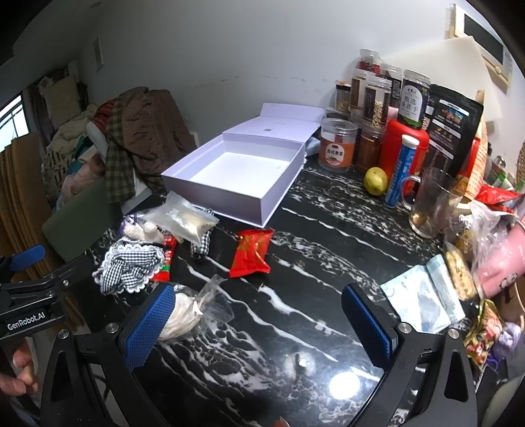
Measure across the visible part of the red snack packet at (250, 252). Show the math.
Physical size ≈ 5.9 cm
Opposite edges: (249, 273), (253, 229)
Size in the image = sqrt((253 - 249)^2 + (273 - 229)^2) = 44 px
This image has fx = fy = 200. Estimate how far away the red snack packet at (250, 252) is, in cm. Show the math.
Depth = focal length * physical size / size in the image = 200 * 5.9 / 44 = 26.8 cm
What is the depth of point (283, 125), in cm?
51.0
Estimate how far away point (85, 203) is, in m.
0.739
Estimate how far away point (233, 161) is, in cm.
48.1
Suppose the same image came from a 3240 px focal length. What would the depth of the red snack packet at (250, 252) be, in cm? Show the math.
Depth = focal length * physical size / size in the image = 3240 * 5.9 / 44 = 434.5 cm
